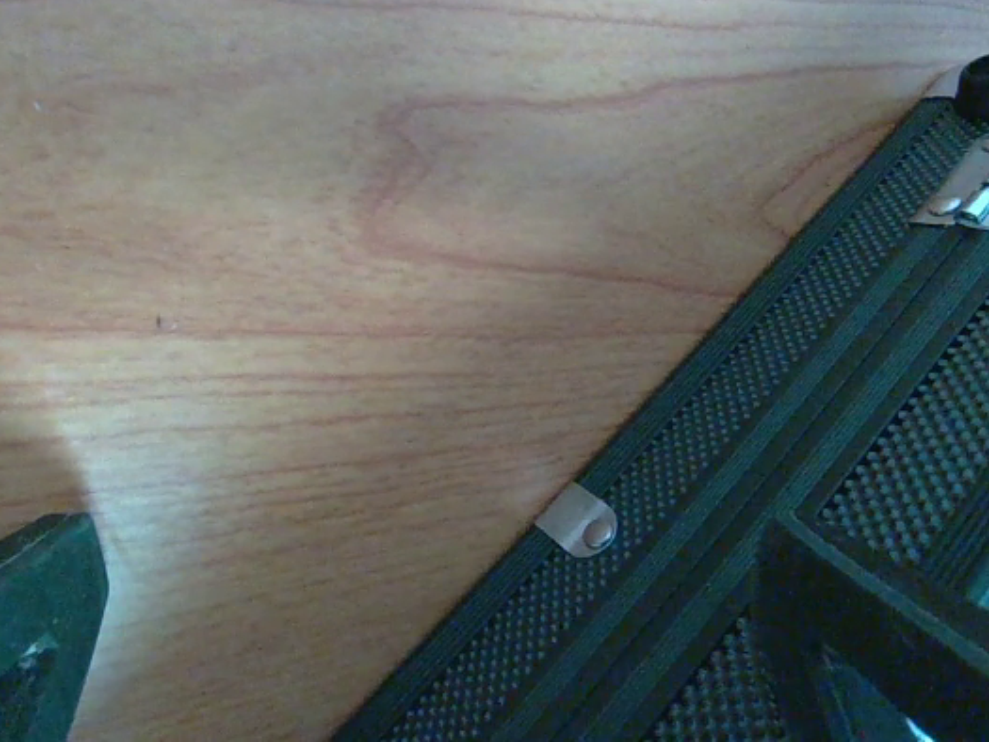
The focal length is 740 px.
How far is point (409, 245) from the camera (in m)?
0.114
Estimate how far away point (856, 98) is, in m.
0.162
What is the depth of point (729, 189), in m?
0.148
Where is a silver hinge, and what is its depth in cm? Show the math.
Position in the image: (575, 520)
Edges: (562, 545), (600, 500)
Size in the image = sqrt((600 - 562)^2 + (545 - 500)^2) = 59 px
True size: about 1.0 cm
Distance from the camera = focal length * true size / size in the image = 740 * 1.0 / 59 = 12.5 cm
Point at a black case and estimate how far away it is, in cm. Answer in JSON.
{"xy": [852, 402], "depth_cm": 12.4}
